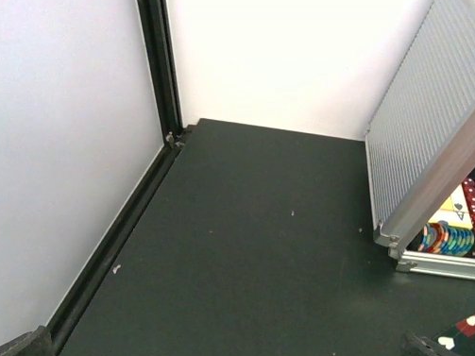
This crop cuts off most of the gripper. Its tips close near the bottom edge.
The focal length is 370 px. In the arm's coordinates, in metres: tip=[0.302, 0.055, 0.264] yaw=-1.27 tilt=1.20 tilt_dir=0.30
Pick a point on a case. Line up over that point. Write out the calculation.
Case: at (449, 121)
Going straight down, the gripper lands: below the picture
Offset right in the picture ≈ 0.178 m
Offset up in the picture ≈ 0.225 m
Picture right, in the arm's axes = (cos(yaw), sin(yaw)) = (cos(-1.27), sin(-1.27)) = (0.296, -0.955)
Picture up, in the arm's axes = (-sin(yaw), cos(yaw)) = (0.955, 0.296)
Move = offset right × picture right + offset up × picture up = 0.178 × (0.296, -0.955) + 0.225 × (0.955, 0.296) = (0.268, -0.103) m
New position = tip + move = (0.302, 0.055) + (0.268, -0.103) = (0.570, -0.048) m
Distance to move = √(0.268² + (-0.103)²) = 0.287 m
Lined up already (within 0.02 m)? 0.287 ≥ 0.02, so no
